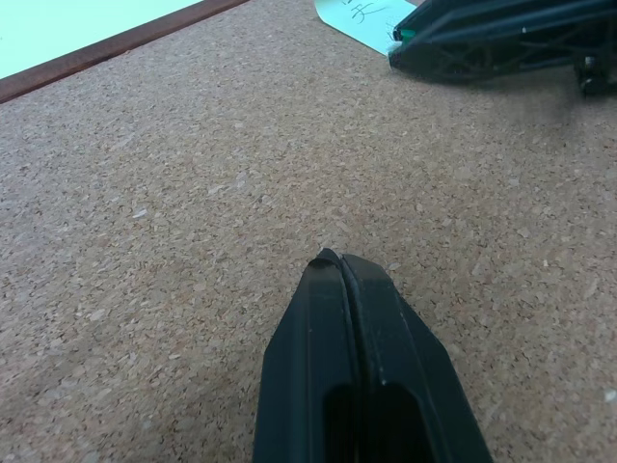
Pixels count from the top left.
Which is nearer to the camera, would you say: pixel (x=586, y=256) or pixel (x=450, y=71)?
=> pixel (x=586, y=256)
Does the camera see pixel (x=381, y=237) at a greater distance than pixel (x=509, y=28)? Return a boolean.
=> false
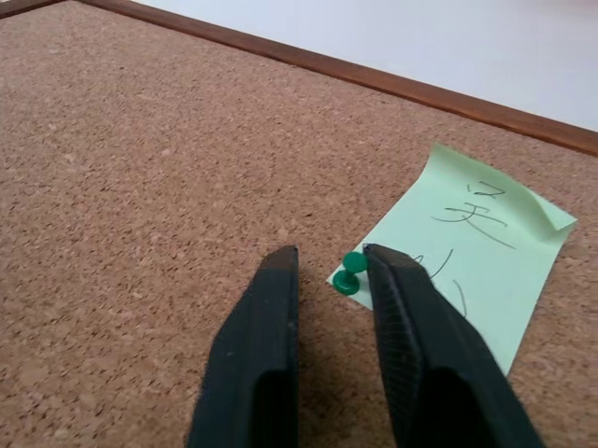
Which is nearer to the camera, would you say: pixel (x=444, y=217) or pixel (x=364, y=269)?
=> pixel (x=364, y=269)
